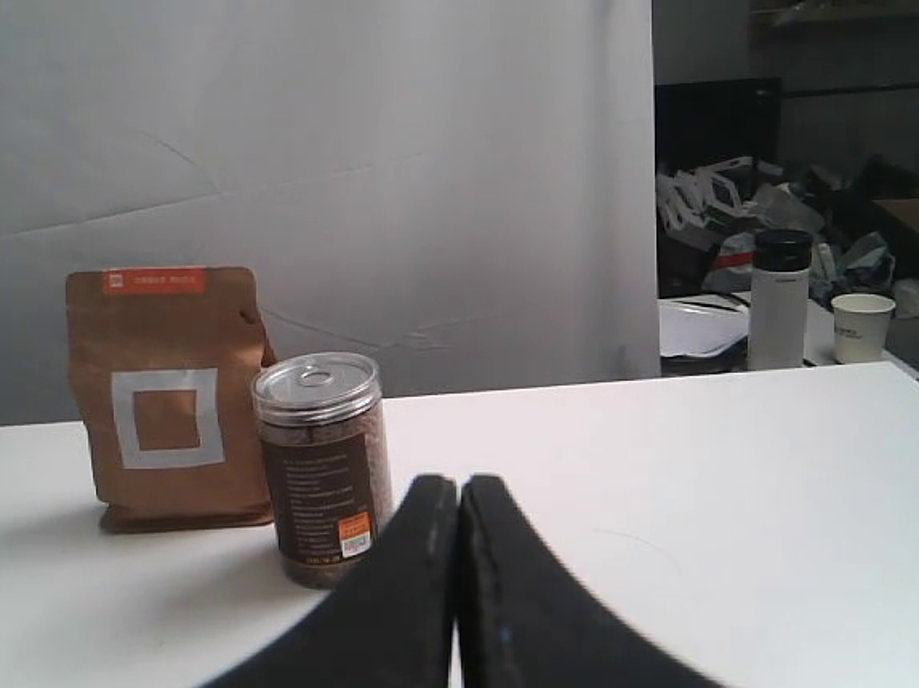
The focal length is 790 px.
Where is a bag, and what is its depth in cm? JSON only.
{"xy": [168, 344], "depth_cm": 52.3}
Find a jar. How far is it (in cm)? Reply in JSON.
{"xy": [314, 400], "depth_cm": 44.5}
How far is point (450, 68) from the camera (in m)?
0.851
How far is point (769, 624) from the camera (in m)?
0.425
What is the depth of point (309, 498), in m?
0.457
